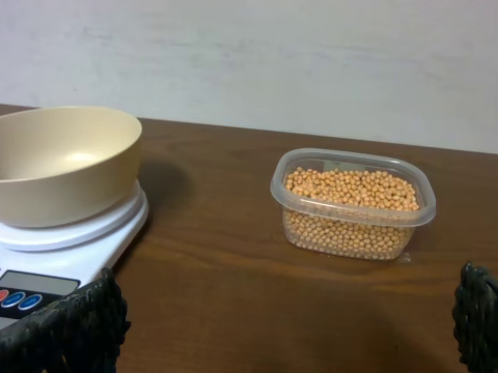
In the wrist camera image, which vertical direction is the small white scale at (22, 265) from the bowl at (48, 161)? Reply with down or up.
=> Down.
If the bowl at (48, 161) stays put, must the gripper move to the right to align with it?
=> No.
In this photo, is the gripper on the left or the right side of the small white scale at (22, 265)?
=> Right.
